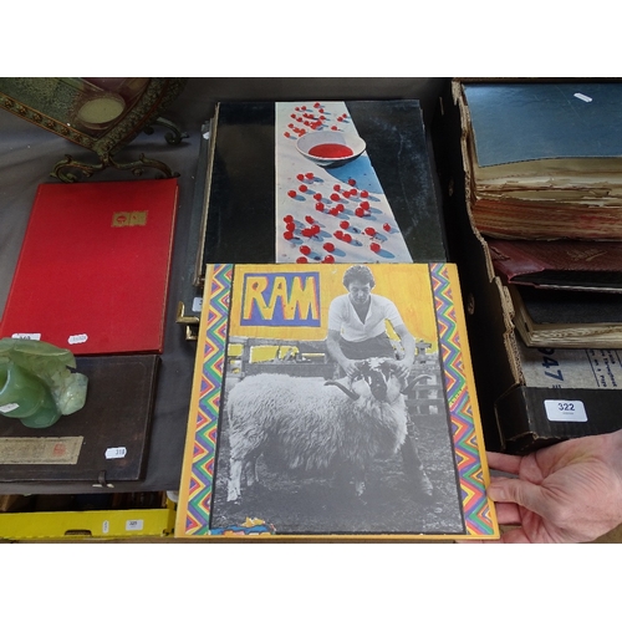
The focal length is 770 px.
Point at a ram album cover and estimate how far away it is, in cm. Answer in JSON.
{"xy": [335, 406], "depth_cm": 83.9}
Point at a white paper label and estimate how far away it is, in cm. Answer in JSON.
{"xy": [565, 411], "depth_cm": 83.6}
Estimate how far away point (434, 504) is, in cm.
79.2
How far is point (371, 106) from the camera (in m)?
1.095
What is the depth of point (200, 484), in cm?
80.5
